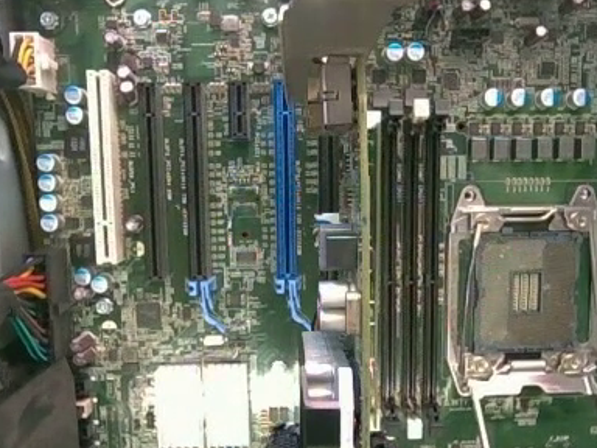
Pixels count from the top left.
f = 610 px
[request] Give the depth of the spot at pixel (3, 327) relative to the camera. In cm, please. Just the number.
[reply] 23.5
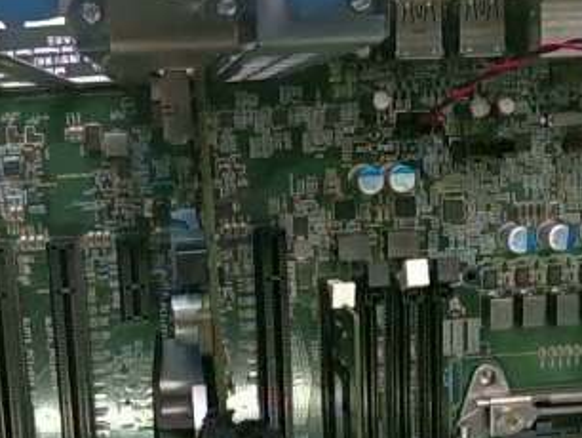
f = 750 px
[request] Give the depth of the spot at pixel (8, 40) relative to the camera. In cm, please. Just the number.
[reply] 11.3
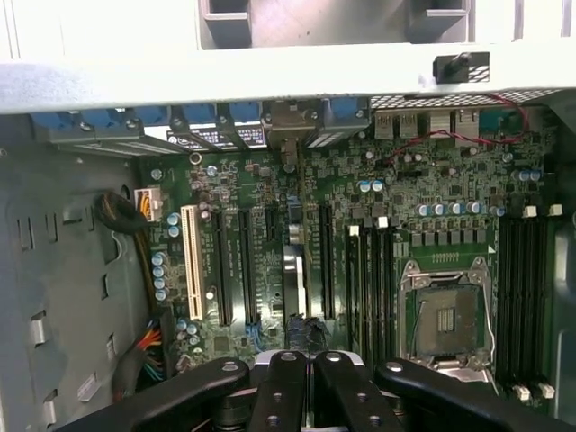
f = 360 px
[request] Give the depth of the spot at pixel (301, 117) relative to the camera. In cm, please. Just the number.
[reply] 15.7
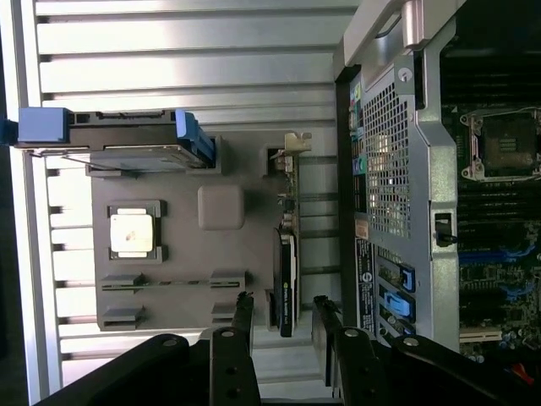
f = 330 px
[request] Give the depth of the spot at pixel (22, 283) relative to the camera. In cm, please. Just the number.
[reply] 35.3
